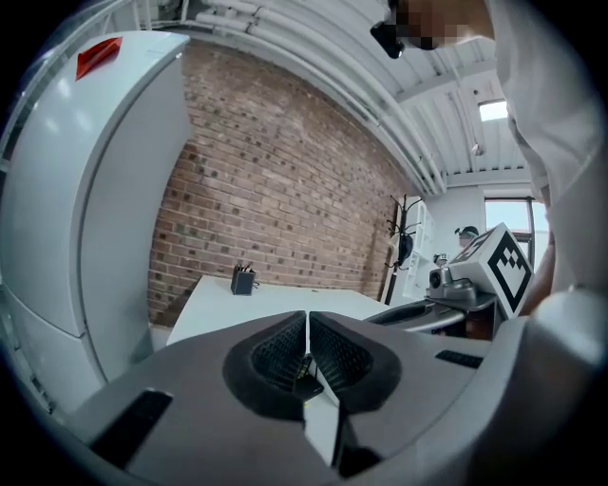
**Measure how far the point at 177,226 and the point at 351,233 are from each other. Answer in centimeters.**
The point at 351,233 lies at a distance from the point at 177,226 of about 129.9 cm.

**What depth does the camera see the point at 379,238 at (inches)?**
The distance from the camera to the point at 379,238 is 61.0 in.

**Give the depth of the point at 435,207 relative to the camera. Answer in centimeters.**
The point at 435,207 is at a depth of 215.2 cm.

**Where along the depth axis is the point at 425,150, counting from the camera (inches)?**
Seen from the camera, the point at 425,150 lies at a depth of 52.1 in.

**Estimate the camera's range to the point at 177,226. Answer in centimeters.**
The range from the camera to the point at 177,226 is 62.8 cm.

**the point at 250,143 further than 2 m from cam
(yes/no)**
no

